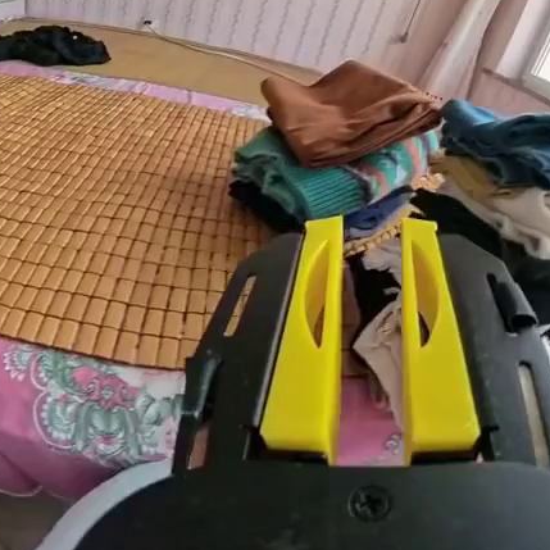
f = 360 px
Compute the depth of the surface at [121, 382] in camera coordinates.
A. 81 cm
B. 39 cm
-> B
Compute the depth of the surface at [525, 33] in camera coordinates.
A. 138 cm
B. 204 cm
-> A
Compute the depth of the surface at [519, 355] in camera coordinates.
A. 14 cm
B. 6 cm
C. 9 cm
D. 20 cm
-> B
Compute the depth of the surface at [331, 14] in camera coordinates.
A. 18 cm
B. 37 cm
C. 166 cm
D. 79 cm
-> C
